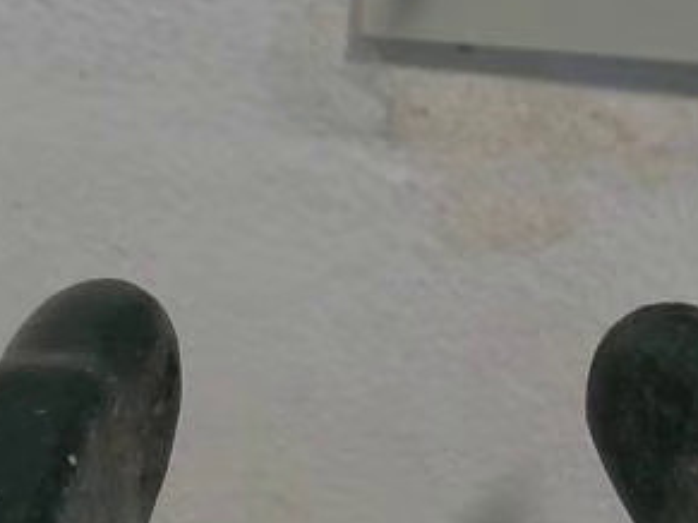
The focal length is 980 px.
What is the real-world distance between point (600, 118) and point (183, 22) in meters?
0.105

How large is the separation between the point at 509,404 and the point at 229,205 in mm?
100

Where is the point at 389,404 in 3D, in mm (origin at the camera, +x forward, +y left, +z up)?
(291, -12, -42)

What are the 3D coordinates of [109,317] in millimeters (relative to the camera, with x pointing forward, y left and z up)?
(93, 23, -5)

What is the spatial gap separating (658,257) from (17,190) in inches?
6.78

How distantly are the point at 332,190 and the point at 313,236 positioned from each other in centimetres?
1.5

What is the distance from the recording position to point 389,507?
0.311 m

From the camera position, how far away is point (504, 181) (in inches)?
10.00

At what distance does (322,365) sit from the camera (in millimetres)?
286

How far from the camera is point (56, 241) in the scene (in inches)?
10.63

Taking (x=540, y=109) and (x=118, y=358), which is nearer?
(x=118, y=358)

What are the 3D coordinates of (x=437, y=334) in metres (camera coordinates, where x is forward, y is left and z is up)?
(0.278, -0.025, -0.021)

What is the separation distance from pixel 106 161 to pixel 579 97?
122 millimetres

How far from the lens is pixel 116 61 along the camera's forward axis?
0.802ft

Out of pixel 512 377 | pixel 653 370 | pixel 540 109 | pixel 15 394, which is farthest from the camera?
pixel 512 377

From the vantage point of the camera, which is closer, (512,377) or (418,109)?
(418,109)

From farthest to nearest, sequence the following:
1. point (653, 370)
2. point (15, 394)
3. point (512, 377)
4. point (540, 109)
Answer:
1. point (512, 377)
2. point (540, 109)
3. point (653, 370)
4. point (15, 394)

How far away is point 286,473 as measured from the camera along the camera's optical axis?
1.004 ft

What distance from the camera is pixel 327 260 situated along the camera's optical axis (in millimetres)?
269

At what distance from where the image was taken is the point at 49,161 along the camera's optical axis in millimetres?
259

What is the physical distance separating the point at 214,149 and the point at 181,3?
0.039 m

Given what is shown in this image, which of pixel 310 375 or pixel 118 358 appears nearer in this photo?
pixel 118 358

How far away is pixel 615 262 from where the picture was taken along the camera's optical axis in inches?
10.36
